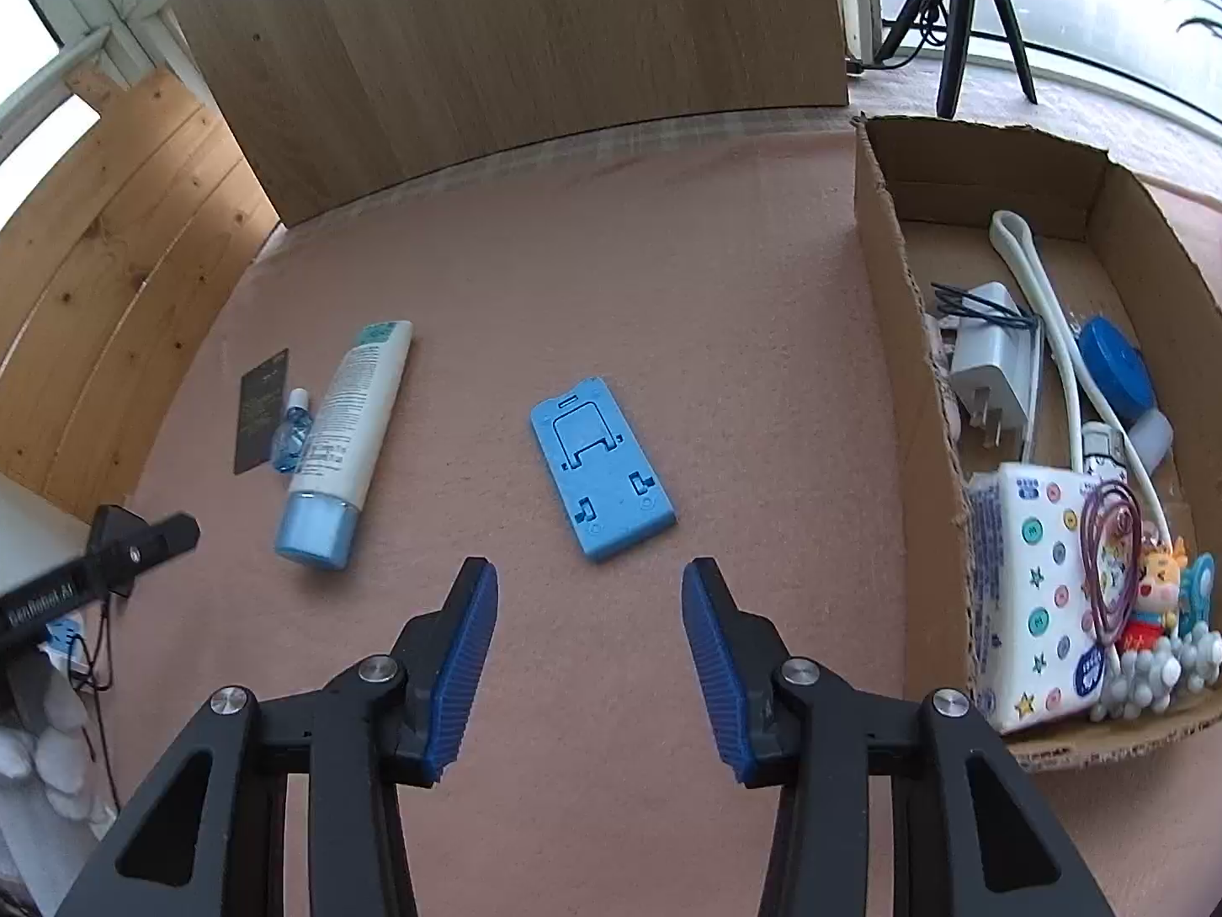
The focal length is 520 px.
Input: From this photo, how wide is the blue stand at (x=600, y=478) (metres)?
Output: Looks like 0.04 m.
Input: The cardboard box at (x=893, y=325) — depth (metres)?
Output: The cardboard box at (x=893, y=325) sits about 0.17 m away.
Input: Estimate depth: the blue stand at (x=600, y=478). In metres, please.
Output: 0.20 m or so.
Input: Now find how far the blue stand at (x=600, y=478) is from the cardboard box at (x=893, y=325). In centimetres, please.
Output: ~13 cm
